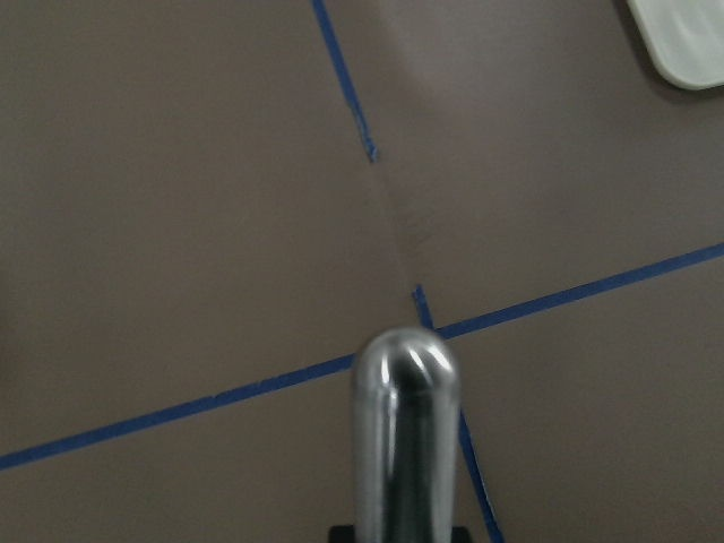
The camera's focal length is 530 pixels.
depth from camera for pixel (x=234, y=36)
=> around 42.9 centimeters
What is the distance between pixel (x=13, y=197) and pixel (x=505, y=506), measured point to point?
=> around 43.1 centimeters
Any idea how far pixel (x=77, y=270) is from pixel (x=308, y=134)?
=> around 20.3 centimeters
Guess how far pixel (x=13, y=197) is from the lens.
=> around 39.9 centimeters
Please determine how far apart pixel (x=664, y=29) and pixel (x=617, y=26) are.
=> around 4.1 centimeters
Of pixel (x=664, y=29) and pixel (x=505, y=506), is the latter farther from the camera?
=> no
